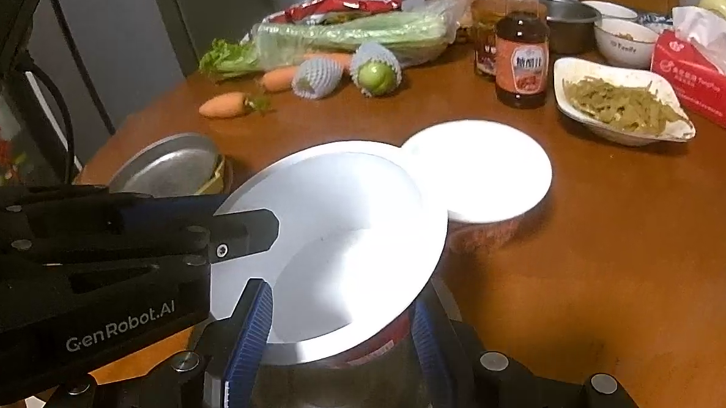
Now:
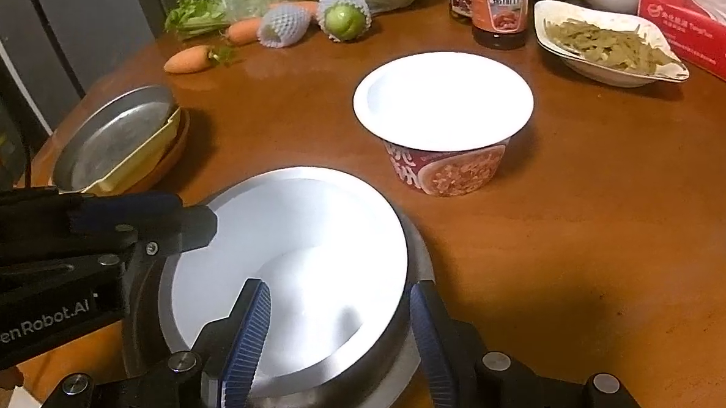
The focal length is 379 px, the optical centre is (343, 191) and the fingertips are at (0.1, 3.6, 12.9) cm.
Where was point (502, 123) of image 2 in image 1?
[523, 194]
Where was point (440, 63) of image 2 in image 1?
[468, 133]
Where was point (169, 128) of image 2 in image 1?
[216, 182]
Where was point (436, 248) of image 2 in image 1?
[462, 302]
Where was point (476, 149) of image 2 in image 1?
[500, 221]
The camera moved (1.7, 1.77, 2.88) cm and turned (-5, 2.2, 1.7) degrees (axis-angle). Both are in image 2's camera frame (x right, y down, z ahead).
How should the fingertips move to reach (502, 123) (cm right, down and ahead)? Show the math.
Match in image 1: (523, 194)
Lens distortion: too large to triangulate
Estimated depth: about 20.6 cm
Right of the camera: about 9.3 cm
Down from the camera: about -4.0 cm
Offset = (right, down, depth) - fingertips = (9.3, -4.0, 20.6) - (0.1, 3.6, 12.9) = (9.2, -7.6, 7.7) cm
Between the fingers? no
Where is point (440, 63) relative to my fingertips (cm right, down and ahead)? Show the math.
Match in image 1: (468, 133)
Lens distortion: too large to triangulate
Estimated depth: about 24.9 cm
Right of the camera: about 6.8 cm
Down from the camera: about -8.9 cm
Offset = (right, down, depth) - fingertips = (6.8, -8.9, 24.9) - (0.1, 3.6, 12.9) = (6.7, -12.5, 12.0) cm
Between the fingers? no
